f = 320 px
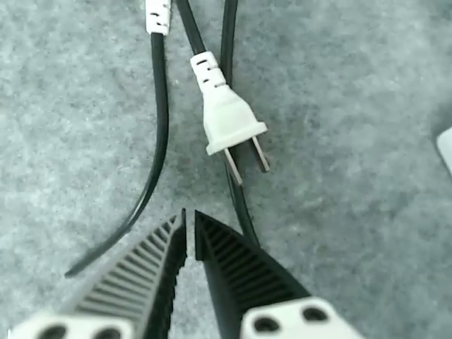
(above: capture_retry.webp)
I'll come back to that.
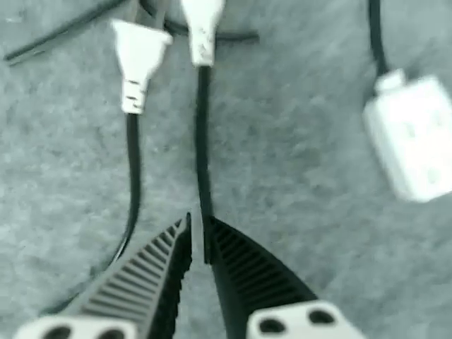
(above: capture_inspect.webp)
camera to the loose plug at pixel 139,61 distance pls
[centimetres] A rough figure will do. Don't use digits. Twelve centimetres
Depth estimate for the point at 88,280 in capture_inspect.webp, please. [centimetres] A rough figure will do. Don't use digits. Fourteen centimetres
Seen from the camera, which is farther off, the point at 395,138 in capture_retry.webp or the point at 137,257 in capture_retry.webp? The point at 395,138 in capture_retry.webp
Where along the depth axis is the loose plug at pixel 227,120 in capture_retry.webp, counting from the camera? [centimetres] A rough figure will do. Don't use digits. Eleven centimetres
